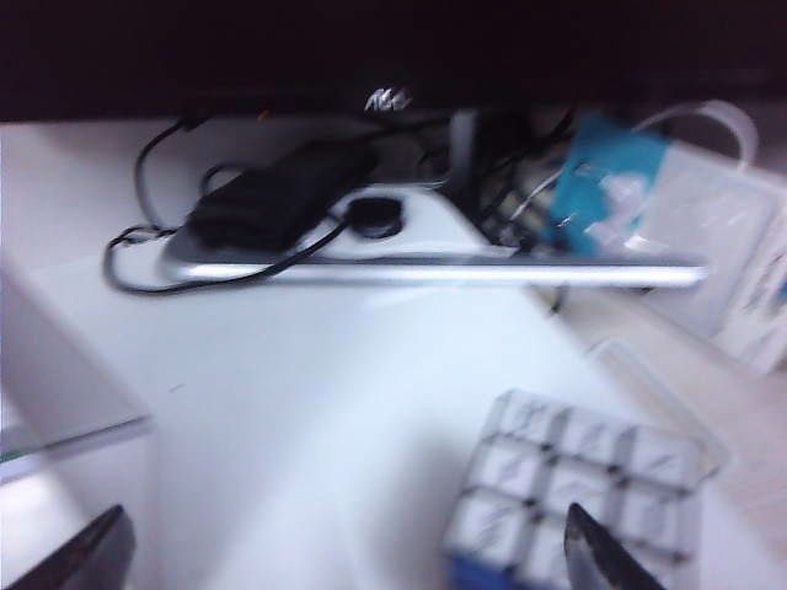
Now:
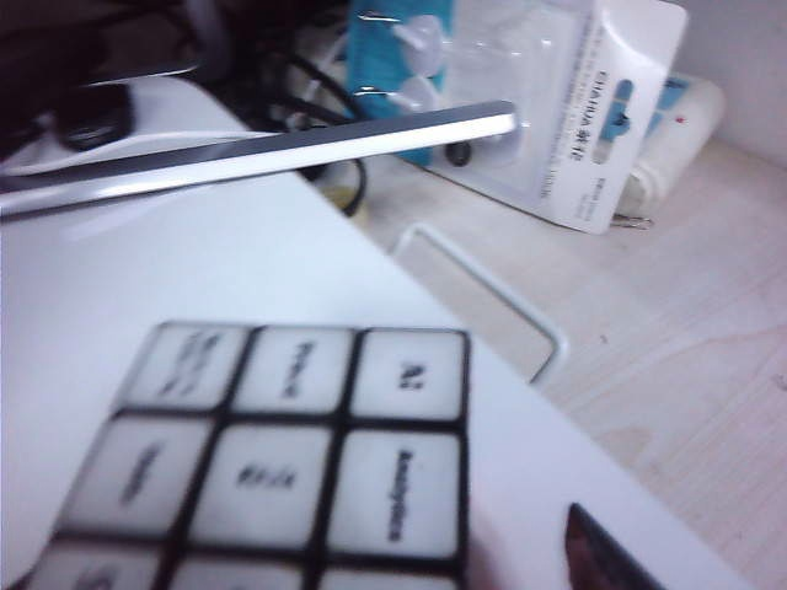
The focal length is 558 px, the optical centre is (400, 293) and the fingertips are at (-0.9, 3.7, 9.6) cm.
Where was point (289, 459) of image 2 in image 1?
[596, 484]
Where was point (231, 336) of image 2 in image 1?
[552, 408]
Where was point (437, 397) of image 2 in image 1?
[681, 474]
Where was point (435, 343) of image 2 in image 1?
[680, 443]
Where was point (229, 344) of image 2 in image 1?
[551, 413]
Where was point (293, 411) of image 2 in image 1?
[595, 459]
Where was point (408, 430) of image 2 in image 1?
[664, 488]
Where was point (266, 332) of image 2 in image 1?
[575, 412]
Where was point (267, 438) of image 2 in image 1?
[582, 470]
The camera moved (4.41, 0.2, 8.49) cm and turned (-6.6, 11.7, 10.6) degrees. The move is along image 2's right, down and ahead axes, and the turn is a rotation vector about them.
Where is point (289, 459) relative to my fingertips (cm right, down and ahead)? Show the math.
Match in image 1: (596, 484)
Lens distortion: small
Corrected for the turn = (596, 484) rotated by (6.6, -11.7, -10.6) degrees = (495, 381)
Parallax in x = 495 − 289 = 206 px
Pixels from centre = 495 − 400 = 95 px
Depth = (focal length × move right − pixels from centre × move ahead) / parallax = (558 × 4.41 − 95 × 8.49) / 206 = (2460.78 − 806.55) / 206 = 1654.23 / 206 = 8.0 cm
Right of the camera = (x − centre x) × depth / focal length = (289 − 400) × 8.0 / 558 = -1.6 cm
Down from the camera = (y − centre y) × depth / focal length = (459 − 293) × 8.0 / 558 = 2.4 cm
From the fingertips = (right, down, depth) − fingertips = (-1.6, 2.4, 8.0) − (-0.9, 3.7, 9.6) = (-0.7, -1.3, -1.6) cm
Between the fingers? no
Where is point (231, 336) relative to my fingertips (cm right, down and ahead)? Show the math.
Match in image 1: (552, 408)
Lens distortion: small
Corrected for the turn = (552, 408) rotated by (6.6, -11.7, -10.6) degrees = (445, 321)
Parallax in x = 445 − 231 = 214 px
Pixels from centre = 445 − 400 = 45 px
Depth = (focal length × move right − pixels from centre × move ahead) / parallax = (558 × 4.41 − 45 × 8.49) / 214 = (2460.78 − 382.05) / 214 = 2078.73 / 214 = 9.7 cm
Right of the camera = (x − centre x) × depth / focal length = (231 − 400) × 9.7 / 558 = -2.9 cm
Down from the camera = (y − centre y) × depth / focal length = (336 − 293) × 9.7 / 558 = 0.7 cm
From the fingertips = (right, down, depth) − fingertips = (-2.9, 0.7, 9.7) − (-0.9, 3.7, 9.6) = (-2.0, -3.0, 0.1) cm
Between the fingers? no
